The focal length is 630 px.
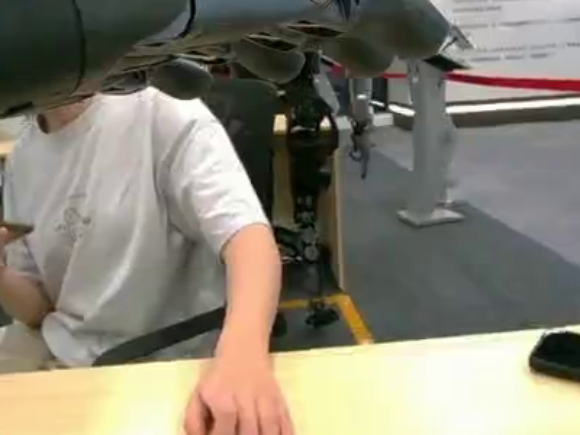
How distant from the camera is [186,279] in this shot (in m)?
0.893

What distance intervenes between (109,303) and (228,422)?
1.375 ft

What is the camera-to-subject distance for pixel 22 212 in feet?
2.938

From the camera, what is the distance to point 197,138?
78.9 centimetres

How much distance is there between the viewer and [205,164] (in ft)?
2.502

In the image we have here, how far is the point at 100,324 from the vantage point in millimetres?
857

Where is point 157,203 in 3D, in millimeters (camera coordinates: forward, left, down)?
(837, 178, -18)

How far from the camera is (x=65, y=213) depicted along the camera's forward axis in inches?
33.50

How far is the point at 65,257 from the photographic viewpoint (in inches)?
34.01

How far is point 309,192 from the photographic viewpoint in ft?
7.568

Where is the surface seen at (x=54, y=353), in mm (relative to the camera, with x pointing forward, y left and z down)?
(899, 341, 196)

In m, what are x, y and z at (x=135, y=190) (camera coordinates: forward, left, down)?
(0.830, 0.205, -0.035)

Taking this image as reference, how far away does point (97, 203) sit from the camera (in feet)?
2.737
